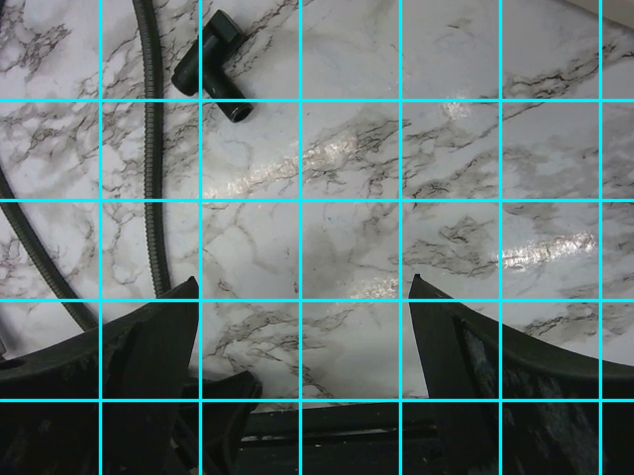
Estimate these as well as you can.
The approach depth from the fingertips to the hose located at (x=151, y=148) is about 0.188 m.
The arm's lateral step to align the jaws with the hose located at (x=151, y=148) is 0.134 m to the left.
